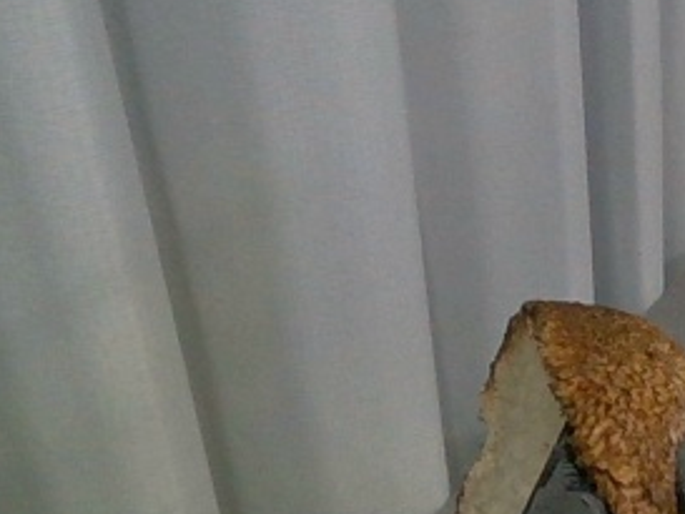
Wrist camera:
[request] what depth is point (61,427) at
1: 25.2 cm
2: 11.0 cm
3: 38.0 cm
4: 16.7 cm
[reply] 3: 38.0 cm
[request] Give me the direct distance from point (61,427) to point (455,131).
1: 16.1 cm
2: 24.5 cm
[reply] 2: 24.5 cm
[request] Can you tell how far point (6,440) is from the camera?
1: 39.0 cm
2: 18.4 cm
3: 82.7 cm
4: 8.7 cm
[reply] 1: 39.0 cm
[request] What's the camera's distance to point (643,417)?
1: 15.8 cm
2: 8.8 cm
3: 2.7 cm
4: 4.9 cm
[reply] 2: 8.8 cm
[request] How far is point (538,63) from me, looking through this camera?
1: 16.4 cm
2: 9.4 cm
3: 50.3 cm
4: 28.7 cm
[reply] 3: 50.3 cm
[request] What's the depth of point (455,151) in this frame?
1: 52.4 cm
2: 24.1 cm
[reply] 1: 52.4 cm
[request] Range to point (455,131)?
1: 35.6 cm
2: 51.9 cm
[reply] 2: 51.9 cm
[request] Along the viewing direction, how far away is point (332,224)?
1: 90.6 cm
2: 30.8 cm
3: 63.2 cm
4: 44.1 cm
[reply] 4: 44.1 cm
